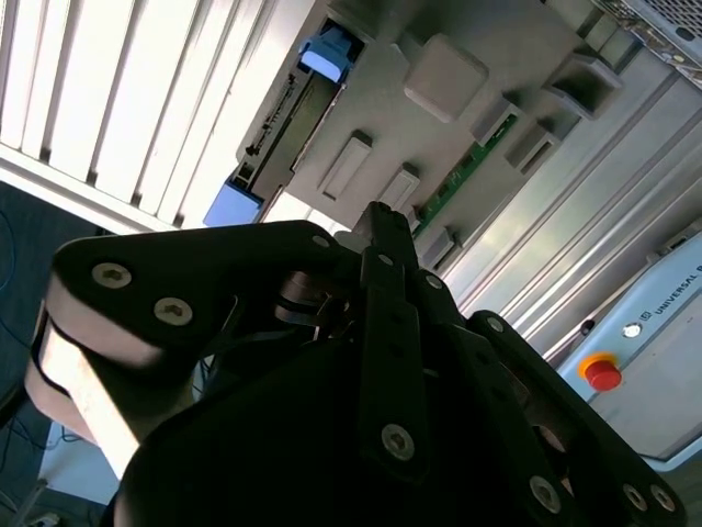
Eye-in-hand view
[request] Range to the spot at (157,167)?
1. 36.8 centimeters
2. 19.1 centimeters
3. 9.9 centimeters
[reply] 1. 36.8 centimeters
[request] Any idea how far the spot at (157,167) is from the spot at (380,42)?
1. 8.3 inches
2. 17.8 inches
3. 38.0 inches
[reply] 1. 8.3 inches
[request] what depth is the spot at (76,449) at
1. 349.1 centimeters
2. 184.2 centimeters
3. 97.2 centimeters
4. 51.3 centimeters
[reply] 2. 184.2 centimeters
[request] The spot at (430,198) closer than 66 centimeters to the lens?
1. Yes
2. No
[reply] 1. Yes
